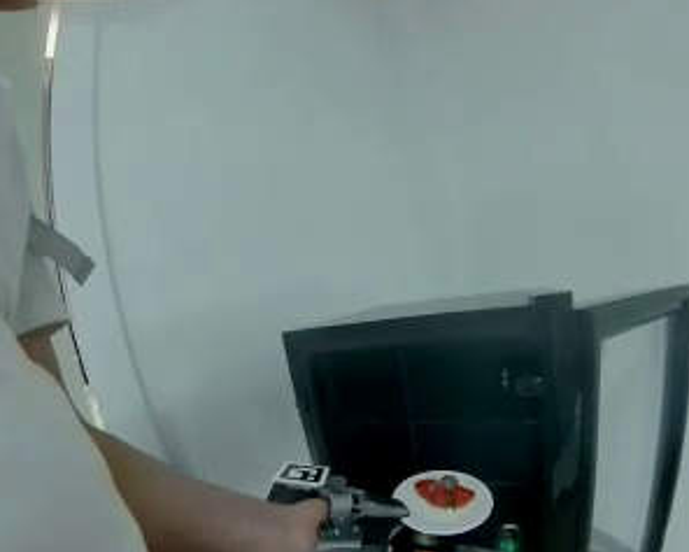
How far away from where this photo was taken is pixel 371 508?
362 mm

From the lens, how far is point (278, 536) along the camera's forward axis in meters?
0.30

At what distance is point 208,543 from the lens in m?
0.30

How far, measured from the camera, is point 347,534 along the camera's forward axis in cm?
32.7

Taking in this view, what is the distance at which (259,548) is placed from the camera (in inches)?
11.68

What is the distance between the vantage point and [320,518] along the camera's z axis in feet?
1.05
